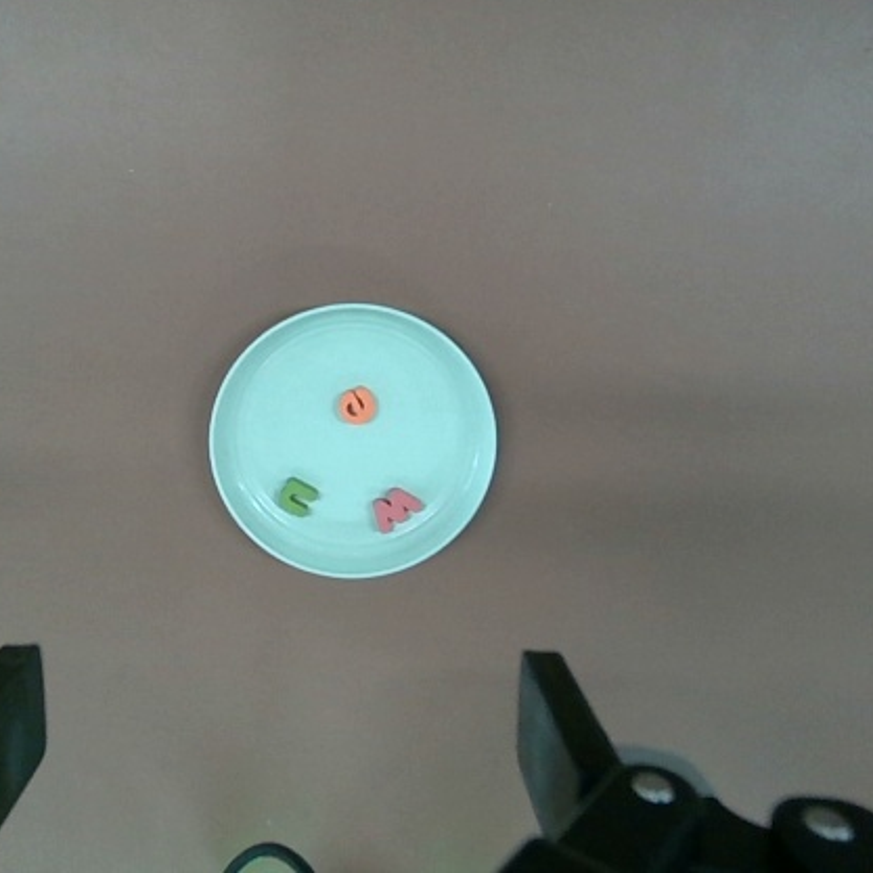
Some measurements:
What's the approach distance from the fingertips to the blue plate near [279, 423]? Answer in centimetres. Answer: 41.5
Tell me if the blue plate near [279, 423] is further right than the fingers. Answer: no
